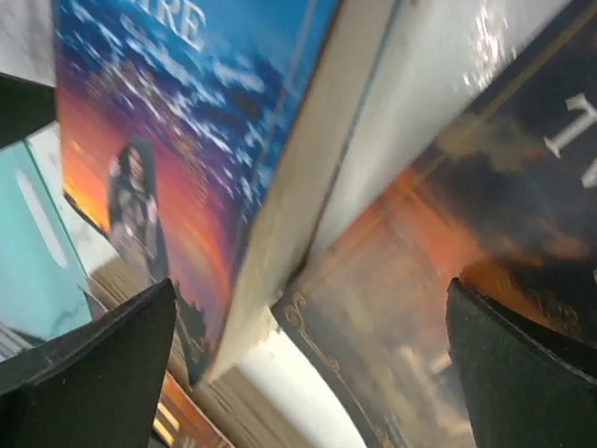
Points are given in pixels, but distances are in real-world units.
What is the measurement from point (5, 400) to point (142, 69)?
0.147 m

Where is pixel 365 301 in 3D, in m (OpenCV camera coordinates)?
(0.024, 0.027, 0.176)

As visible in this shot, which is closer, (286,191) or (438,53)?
(438,53)

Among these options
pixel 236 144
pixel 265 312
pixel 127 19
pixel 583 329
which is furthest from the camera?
pixel 265 312

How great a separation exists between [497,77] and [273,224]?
8.7 centimetres

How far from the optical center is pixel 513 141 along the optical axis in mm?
122

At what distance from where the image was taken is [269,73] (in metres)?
0.145

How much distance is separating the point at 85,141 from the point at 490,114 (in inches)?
7.67

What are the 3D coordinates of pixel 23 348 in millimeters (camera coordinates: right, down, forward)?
(-312, 142, 575)

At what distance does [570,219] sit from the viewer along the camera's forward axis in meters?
0.117

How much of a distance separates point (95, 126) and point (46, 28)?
0.086 m

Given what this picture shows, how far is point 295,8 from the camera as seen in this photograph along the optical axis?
0.130 metres

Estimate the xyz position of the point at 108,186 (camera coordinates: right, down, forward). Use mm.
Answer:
(-92, -18, 247)

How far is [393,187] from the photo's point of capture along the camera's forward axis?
152 millimetres

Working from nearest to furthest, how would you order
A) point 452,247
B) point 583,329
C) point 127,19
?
point 583,329 < point 452,247 < point 127,19

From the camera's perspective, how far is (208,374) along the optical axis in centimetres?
21.7

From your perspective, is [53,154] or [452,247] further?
[53,154]

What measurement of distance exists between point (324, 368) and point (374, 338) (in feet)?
0.117

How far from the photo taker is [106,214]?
260 mm

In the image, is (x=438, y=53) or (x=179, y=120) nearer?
(x=438, y=53)

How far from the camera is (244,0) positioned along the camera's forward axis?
0.142 meters

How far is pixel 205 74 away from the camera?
0.166m
